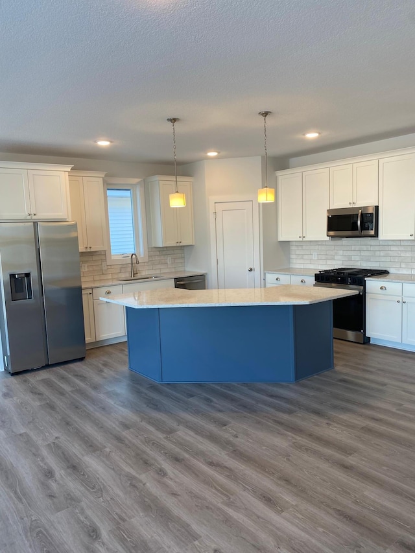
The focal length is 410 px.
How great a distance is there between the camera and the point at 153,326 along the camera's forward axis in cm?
419

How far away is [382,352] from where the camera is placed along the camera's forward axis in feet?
16.2

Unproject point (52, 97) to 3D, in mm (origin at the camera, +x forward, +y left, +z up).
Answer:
(3240, 1215, 1400)

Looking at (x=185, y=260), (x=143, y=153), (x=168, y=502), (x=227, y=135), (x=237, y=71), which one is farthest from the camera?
(x=185, y=260)

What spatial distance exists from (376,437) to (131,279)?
4.10 m

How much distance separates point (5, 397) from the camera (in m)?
4.11

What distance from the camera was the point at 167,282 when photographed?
6.20 meters

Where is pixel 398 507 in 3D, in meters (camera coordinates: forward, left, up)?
(2.26, -1.04, -1.26)

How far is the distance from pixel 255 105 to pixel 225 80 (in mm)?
704

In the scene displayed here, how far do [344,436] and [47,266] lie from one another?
365cm

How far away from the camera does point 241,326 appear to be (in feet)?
13.3

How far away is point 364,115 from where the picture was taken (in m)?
4.16

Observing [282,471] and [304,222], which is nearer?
[282,471]

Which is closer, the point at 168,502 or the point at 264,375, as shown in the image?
the point at 168,502

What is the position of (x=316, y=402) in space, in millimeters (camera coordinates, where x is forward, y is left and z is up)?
(3629, -957, -1108)

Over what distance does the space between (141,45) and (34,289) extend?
10.7 feet

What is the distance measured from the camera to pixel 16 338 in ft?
15.6

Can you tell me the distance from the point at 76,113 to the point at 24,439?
276cm

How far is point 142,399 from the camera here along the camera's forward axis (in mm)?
3879

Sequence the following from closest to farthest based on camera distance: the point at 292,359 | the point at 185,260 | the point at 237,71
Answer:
the point at 237,71
the point at 292,359
the point at 185,260

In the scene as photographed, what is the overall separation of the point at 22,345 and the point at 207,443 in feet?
9.18

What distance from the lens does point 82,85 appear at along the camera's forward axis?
3014 millimetres

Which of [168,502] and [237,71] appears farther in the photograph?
[237,71]
